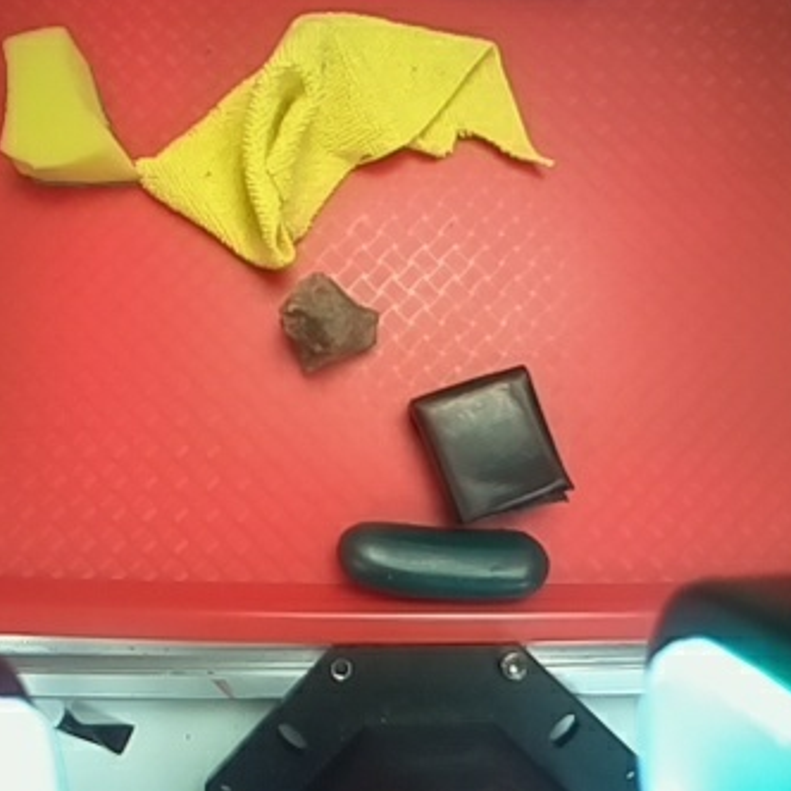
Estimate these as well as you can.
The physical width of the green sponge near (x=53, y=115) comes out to 4.6 cm.
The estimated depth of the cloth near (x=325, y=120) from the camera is 33.6 cm.
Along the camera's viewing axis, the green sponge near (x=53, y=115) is 33.1 cm out.
